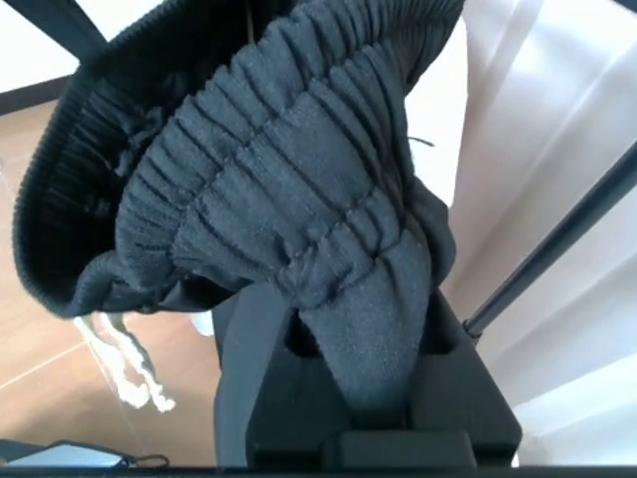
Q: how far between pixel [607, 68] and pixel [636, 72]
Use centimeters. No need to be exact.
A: 4 cm.
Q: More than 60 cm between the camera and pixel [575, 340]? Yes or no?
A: Yes.
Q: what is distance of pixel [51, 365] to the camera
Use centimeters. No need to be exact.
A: 115 cm.
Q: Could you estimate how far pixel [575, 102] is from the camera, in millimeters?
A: 658 mm.
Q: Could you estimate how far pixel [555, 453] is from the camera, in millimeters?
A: 1011 mm.
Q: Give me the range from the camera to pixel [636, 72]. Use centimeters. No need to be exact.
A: 58 cm.
